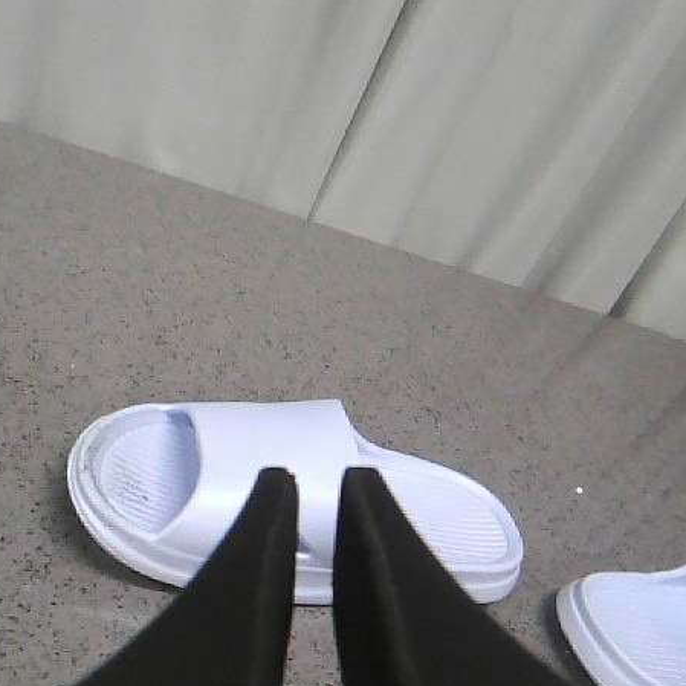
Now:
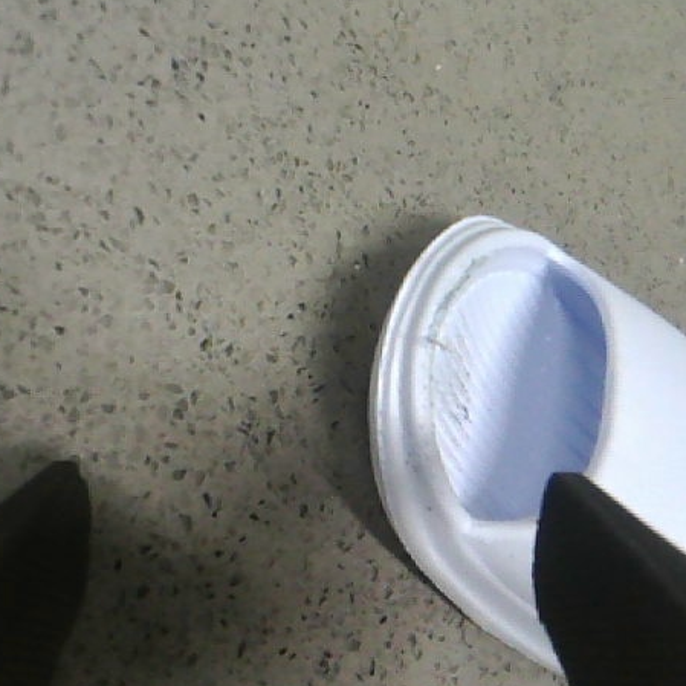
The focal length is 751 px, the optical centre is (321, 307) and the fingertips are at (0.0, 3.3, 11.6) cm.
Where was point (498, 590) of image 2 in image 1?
[185, 558]
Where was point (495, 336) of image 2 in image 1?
[151, 459]
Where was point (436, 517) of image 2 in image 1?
[136, 542]
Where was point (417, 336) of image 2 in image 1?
[79, 471]
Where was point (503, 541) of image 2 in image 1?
[172, 531]
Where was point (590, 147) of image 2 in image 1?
[198, 352]
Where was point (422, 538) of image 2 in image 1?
[135, 555]
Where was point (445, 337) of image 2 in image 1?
[106, 468]
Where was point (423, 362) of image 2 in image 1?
[88, 478]
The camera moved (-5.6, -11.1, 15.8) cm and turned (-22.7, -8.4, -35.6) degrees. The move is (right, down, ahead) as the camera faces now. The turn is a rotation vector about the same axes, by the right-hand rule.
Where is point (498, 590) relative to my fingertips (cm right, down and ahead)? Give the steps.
Same point in image 1: (185, 558)
Lens distortion: small
Without the rotation = (185, 558) rotated by (22.7, 8.4, 35.6) degrees = (268, 181)
Parallax in y = 181 - 590 = -409 px
Pixels from centre = 181 - 307 = -126 px
Depth = (focal length × move down - pixels from centre × move ahead) / parallax = (751 × (-11.1) - (-126) × 15.8) / (-409) = (-8336.1 - (-1990.8)) / (-409) = -6345.3 / (-409) = 15.5 cm
Right of the camera = (x - centre x) × depth / focal length = (498 - 321) × 15.5 / 751 = 3.7 cm
Down from the camera = (y - centre y) × depth / focal length = (590 - 307) × 15.5 / 751 = 5.8 cm
From the fingertips = (right, down, depth) - fingertips = (3.7, 5.8, 15.5) - (0.0, 3.3, 11.6) = (3.7, 2.5, 3.9) cm
Between the fingers? no
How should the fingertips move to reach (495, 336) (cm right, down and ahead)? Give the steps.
Same point in image 1: (151, 459)
Lens distortion: small
Without the rotation = (151, 459) rotated by (22.7, 8.4, 35.6) degrees = (291, 81)
Parallax in y = 81 - 336 = -255 px
Pixels from centre = 81 - 307 = -226 px
Depth = (focal length × move down - pixels from centre × move ahead) / parallax = (751 × (-11.1) - (-226) × 15.8) / (-255) = (-8336.1 - (-3570.8)) / (-255) = -4765.3 / (-255) = 18.7 cm
Right of the camera = (x - centre x) × depth / focal length = (495 - 321) × 18.7 / 751 = 4.3 cm
Down from the camera = (y - centre y) × depth / focal length = (336 - 307) × 18.7 / 751 = 0.7 cm
From the fingertips = (right, down, depth) - fingertips = (4.3, 0.7, 18.7) - (0.0, 3.3, 11.6) = (4.3, -2.6, 7.1) cm
Between the fingers? no
